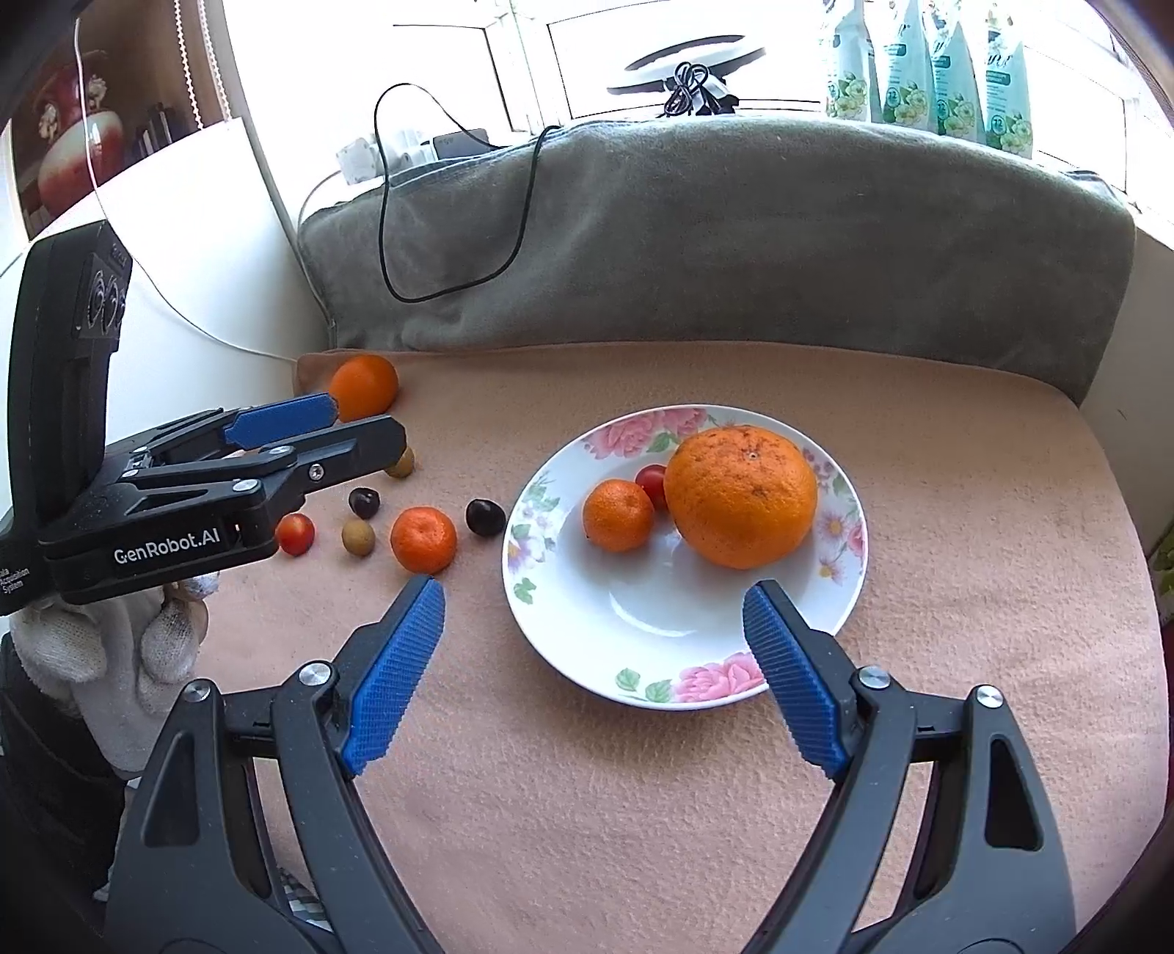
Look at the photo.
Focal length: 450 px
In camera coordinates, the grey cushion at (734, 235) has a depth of 26.7 centimetres.
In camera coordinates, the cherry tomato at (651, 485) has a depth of 24.6 centimetres.
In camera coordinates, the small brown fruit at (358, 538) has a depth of 27.5 centimetres.
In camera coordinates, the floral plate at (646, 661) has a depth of 17.8 centimetres.
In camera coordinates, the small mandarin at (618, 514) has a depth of 22.2 centimetres.
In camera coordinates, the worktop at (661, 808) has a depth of 14.0 centimetres.
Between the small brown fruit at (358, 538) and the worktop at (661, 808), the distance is 24.5 centimetres.
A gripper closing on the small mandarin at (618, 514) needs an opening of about 3.7 centimetres.
